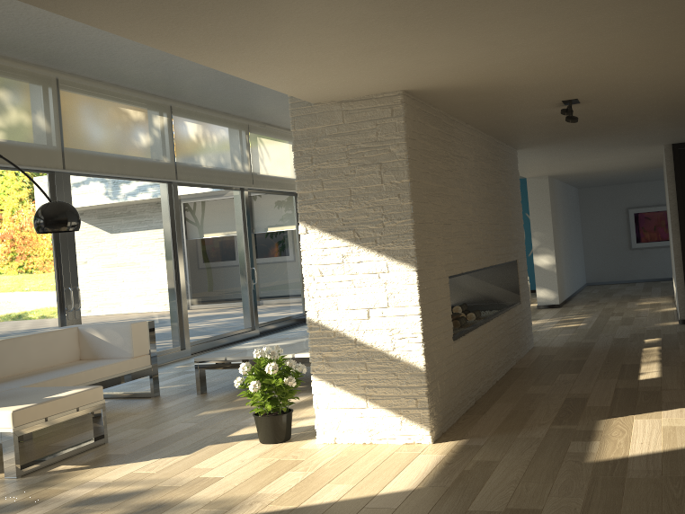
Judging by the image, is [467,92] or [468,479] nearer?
[468,479]

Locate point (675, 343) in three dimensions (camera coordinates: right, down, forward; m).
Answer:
(3.04, 0.79, 7.18)

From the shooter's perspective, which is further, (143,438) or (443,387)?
(143,438)

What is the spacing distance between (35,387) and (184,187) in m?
4.85

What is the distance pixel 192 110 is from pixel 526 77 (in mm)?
6322

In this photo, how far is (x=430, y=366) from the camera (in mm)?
4436

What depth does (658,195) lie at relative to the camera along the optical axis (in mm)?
15220

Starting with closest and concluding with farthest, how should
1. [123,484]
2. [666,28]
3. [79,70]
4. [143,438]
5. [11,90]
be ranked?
[666,28] < [123,484] < [143,438] < [11,90] < [79,70]

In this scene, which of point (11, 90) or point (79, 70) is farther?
point (79, 70)

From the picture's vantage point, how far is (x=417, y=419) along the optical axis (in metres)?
4.40

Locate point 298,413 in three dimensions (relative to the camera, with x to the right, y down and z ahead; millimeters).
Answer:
(-306, 1084, 5563)

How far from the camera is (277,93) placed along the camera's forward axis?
378 inches

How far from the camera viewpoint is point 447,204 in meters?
5.07

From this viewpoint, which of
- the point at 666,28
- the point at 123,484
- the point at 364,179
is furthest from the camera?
the point at 364,179

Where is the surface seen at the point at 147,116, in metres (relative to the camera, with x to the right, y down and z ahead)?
(-2.18, -1.58, 9.00)

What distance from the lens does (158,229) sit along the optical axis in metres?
9.17

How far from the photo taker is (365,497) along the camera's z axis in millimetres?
3558

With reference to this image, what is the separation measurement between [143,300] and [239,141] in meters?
3.04

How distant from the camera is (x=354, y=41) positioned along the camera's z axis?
3272 mm

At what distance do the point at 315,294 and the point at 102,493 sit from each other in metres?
1.52

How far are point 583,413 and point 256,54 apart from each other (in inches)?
115

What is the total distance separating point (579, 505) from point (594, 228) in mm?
13242

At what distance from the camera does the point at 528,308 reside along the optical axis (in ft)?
25.3
